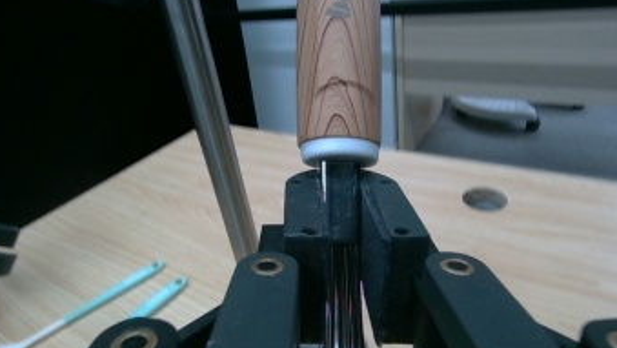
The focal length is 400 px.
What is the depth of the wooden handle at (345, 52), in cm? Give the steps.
Actual span ≈ 2.5 cm
Edge pixels: (297, 52), (379, 52)
Span in pixels = 379 - 297 = 82 px
Distance from the camera = focal length * actual span / span in pixels = 400 * 2.5 / 82 = 12.2 cm
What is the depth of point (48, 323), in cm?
39.5
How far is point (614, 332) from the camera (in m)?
0.056
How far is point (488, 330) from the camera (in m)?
0.055
